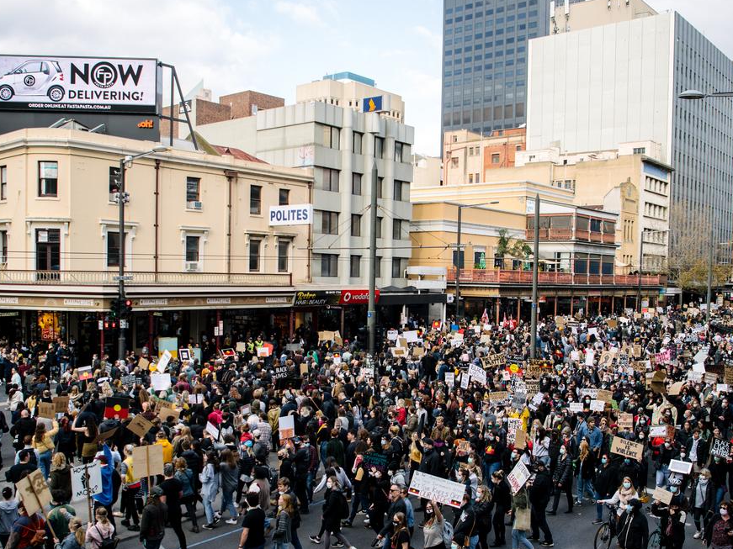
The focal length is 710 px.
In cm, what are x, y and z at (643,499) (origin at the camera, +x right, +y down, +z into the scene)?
(553, 451, 1398)

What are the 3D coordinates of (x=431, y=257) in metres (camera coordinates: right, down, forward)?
(4.90, -1.27, 53.13)

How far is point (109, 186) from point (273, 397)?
18.6 meters

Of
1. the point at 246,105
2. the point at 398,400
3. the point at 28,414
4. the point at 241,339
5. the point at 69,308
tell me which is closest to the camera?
the point at 28,414

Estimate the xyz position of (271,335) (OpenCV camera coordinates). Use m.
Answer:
(-5.36, 3.43, 40.24)

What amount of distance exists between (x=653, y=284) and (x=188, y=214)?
184 ft

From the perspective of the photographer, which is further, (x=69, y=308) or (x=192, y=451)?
(x=69, y=308)

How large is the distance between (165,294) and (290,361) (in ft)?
33.8

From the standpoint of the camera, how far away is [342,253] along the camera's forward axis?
44699mm

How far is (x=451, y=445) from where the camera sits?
16.6 metres

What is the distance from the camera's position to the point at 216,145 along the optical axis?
53.4 m

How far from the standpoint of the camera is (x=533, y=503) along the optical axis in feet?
44.3

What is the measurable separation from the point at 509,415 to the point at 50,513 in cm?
1146

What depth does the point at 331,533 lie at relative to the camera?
13.3 metres

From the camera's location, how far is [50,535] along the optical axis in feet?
38.0

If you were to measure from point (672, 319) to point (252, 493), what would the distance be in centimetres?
4401

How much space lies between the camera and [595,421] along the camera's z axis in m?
17.3

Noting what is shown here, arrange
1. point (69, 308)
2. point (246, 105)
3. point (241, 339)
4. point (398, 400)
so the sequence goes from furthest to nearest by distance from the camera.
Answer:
point (246, 105) → point (241, 339) → point (69, 308) → point (398, 400)

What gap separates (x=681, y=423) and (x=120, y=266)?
19.7m

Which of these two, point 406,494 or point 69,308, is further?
point 69,308

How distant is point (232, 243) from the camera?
39.2m

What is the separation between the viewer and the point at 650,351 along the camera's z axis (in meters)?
34.1

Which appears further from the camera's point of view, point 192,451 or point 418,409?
point 418,409
